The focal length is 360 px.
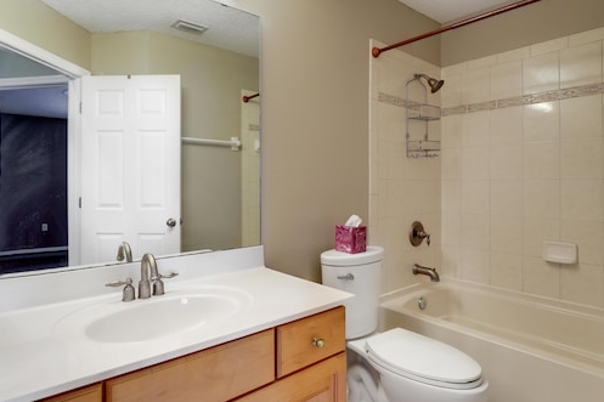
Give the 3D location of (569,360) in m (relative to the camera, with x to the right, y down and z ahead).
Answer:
(1.16, 0.69, 1.68)

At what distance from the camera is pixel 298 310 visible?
104 cm

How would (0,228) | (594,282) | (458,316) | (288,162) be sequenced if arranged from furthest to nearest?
1. (458,316)
2. (594,282)
3. (288,162)
4. (0,228)

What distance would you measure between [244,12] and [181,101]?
0.51m

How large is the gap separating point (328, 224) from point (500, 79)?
63.1 inches

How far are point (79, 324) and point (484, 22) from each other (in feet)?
9.43

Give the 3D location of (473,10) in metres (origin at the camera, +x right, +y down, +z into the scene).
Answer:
(1.15, -1.30, 2.44)

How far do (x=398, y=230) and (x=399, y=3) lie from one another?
4.79ft

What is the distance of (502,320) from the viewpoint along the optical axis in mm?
2391

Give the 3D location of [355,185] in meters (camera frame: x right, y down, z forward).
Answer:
(0.29, -0.09, 2.02)

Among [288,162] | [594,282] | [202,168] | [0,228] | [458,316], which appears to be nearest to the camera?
[0,228]

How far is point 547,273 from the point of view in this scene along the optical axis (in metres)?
2.30

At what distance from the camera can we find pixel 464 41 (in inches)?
101

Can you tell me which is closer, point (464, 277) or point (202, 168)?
point (202, 168)

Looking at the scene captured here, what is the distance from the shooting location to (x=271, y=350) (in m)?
0.97

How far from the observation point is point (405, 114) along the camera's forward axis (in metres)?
2.38

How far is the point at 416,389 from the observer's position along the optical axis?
140 cm

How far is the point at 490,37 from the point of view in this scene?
8.06ft

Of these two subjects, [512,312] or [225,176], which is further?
[512,312]

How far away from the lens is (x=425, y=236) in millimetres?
2453

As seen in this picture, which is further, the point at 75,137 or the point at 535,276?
the point at 535,276

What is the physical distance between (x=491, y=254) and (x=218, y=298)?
2032 mm

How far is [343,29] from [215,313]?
161cm
